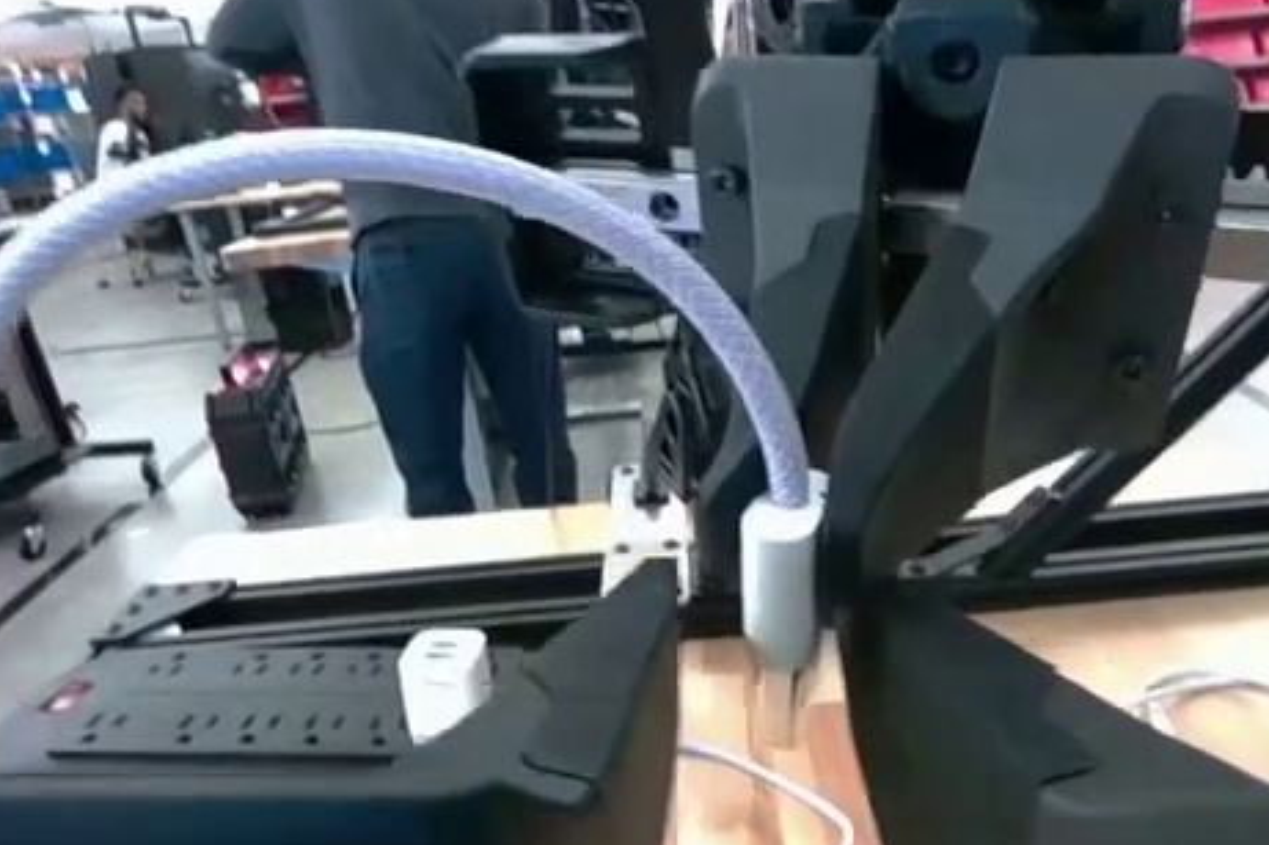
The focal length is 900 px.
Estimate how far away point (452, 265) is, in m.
1.266
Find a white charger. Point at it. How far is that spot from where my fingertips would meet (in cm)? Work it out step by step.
Where the fingertips would meet: at (766, 594), depth ≈ 11.0 cm
White charger: at (441, 667), depth ≈ 37.6 cm
Forward = object depth − fingertip depth = 37.6 − 11.0 = 26.6 cm
Right of the fingertips ≈ -11.2 cm
Down from the fingertips ≈ 7.8 cm
Total distance = √(forward² + right² + down²) = √(26.6² + (-11.2)² + 7.8²) = 29.9 cm
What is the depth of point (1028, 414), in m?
0.123
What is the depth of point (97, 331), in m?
4.739
